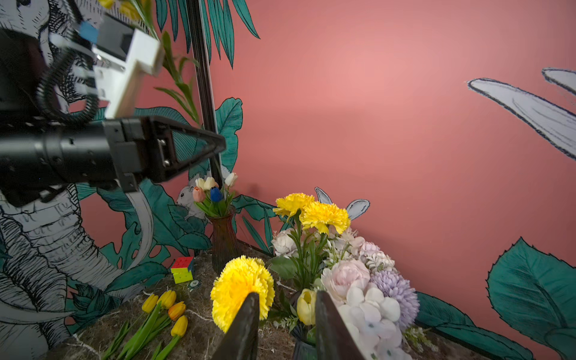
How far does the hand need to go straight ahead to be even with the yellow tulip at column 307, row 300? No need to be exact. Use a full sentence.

The yellow tulip at column 307, row 300 lies ahead of the gripper tips, along the gripper axis, by 0.09 meters.

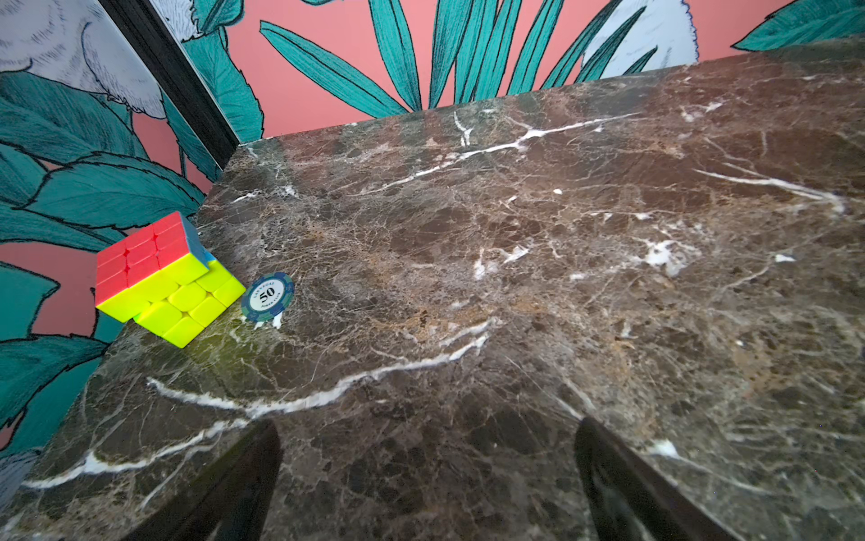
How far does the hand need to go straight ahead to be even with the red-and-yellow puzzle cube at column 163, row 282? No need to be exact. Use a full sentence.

The red-and-yellow puzzle cube at column 163, row 282 lies ahead of the gripper tips, along the gripper axis, by 0.10 meters.

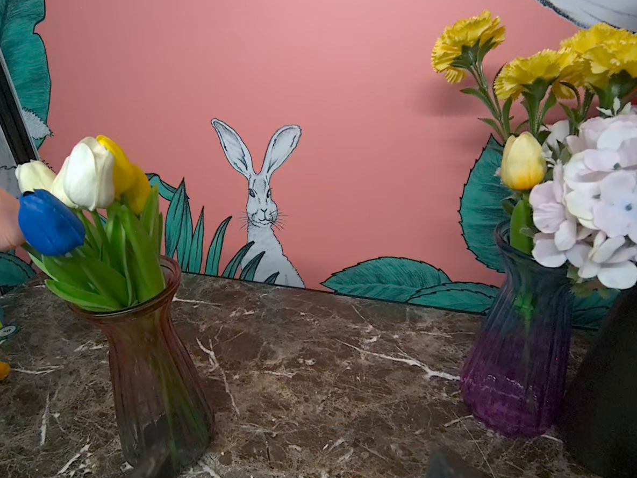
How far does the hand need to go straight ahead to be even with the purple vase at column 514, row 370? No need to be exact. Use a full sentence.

The purple vase at column 514, row 370 lies ahead of the gripper tips, along the gripper axis, by 0.24 meters.

